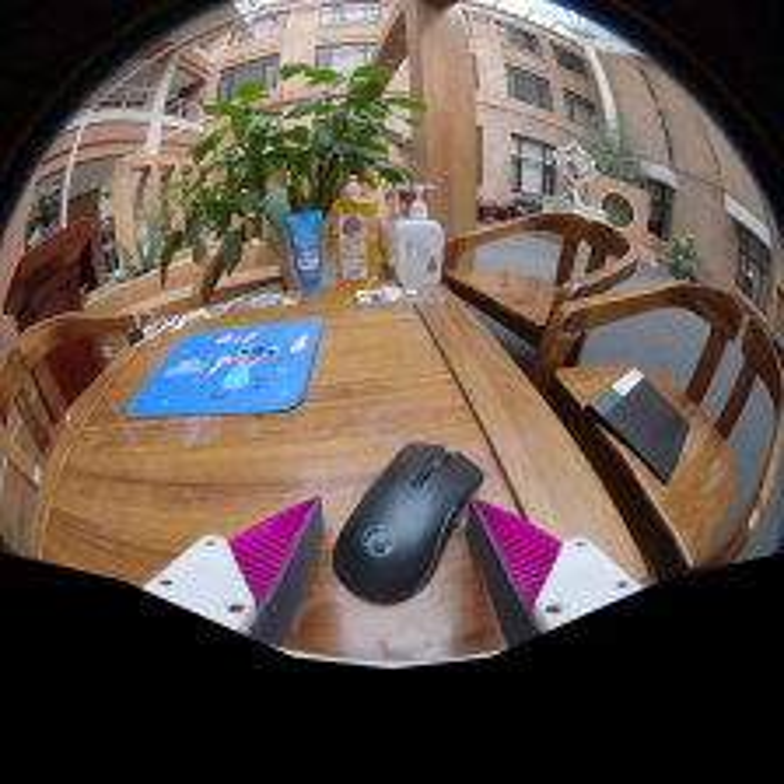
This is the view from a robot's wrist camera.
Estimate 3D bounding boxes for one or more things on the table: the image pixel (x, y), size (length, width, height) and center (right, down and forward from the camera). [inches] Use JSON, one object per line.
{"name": "black computer mouse", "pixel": [390, 547], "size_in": [4.1, 2.2, 1.4], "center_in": [0.4, 3.1, 6.9]}

